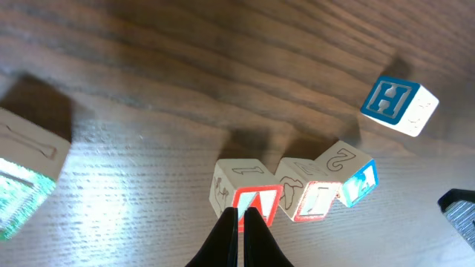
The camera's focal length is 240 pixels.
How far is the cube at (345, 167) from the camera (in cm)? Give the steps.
Actual span: about 4.0 cm
Edges: (330, 148), (367, 193)
Span in the image = sqrt((367 - 330)^2 + (193 - 148)^2) = 58 px
Depth = focal length * actual span / span in the image = 240 * 4.0 / 58 = 16.6 cm
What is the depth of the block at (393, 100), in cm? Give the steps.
Actual span: about 4.2 cm
Edges: (372, 89), (428, 119)
Span in the image = sqrt((428 - 372)^2 + (119 - 89)^2) = 64 px
Depth = focal length * actual span / span in the image = 240 * 4.2 / 64 = 15.8 cm
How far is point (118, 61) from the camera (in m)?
0.103
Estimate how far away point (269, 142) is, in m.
0.156
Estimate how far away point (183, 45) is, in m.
0.111
